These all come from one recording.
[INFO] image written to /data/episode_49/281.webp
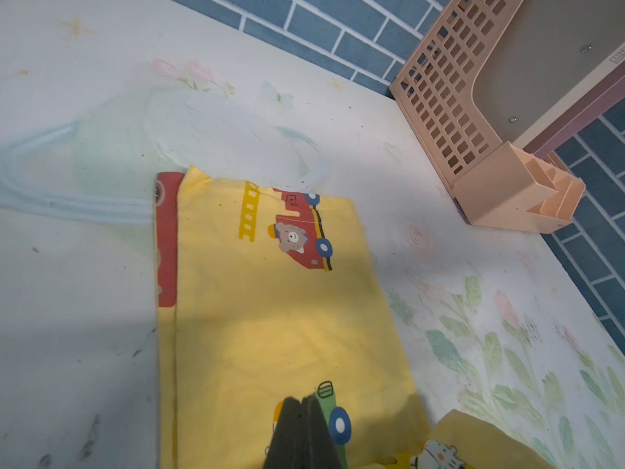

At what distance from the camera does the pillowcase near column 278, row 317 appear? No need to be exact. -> 0.18 m
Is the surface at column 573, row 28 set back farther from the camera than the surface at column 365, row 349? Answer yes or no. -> Yes
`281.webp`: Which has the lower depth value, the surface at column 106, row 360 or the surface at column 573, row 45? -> The surface at column 106, row 360
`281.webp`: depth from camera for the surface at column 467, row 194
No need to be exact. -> 0.40 m
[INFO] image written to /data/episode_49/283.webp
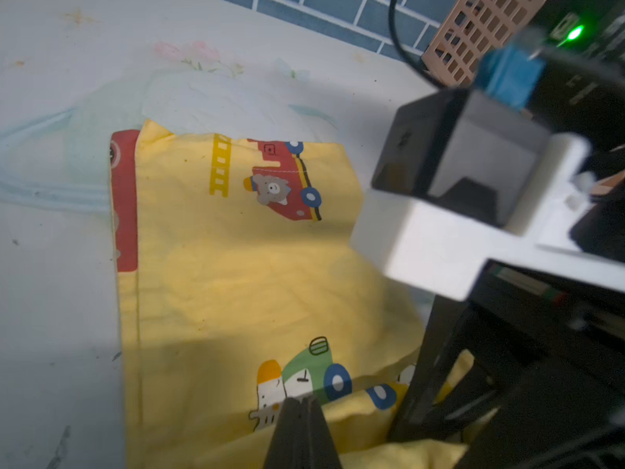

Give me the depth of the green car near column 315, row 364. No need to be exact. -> 0.14 m
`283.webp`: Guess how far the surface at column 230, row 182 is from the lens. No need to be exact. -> 0.18 m
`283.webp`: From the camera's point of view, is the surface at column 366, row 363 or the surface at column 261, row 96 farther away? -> The surface at column 261, row 96
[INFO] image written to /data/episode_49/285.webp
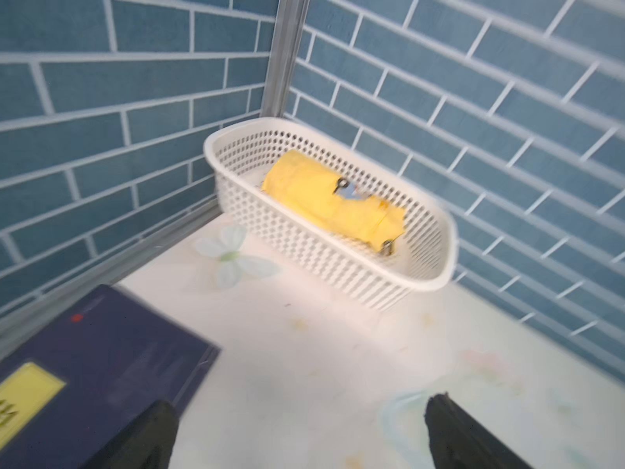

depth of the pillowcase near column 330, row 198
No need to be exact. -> 0.43 m
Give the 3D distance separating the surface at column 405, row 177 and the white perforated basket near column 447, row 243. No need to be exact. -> 0.15 m
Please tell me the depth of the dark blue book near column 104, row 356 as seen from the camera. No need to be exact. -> 0.21 m
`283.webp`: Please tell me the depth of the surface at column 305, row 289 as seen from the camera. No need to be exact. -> 0.16 m
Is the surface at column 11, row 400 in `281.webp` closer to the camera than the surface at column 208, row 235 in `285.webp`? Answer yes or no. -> Yes
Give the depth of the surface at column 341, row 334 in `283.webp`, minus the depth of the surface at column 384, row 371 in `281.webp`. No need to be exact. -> -0.04 m
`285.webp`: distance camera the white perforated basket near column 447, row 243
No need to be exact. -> 0.37 m
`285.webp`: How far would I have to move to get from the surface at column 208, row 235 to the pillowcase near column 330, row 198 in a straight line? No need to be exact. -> 0.20 m
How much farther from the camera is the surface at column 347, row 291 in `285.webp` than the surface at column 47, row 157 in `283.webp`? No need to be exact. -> 0.20 m
